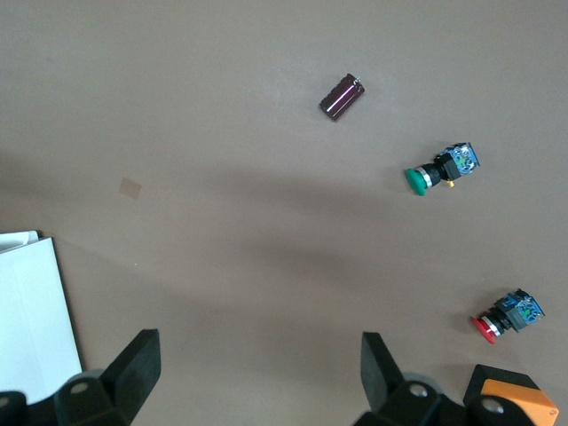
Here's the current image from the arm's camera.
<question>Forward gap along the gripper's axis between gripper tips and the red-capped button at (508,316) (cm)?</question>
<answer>26.9 cm</answer>
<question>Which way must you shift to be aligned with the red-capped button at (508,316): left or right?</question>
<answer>right</answer>
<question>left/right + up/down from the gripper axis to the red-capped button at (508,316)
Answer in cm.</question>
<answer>right by 30.4 cm, down by 10.6 cm</answer>
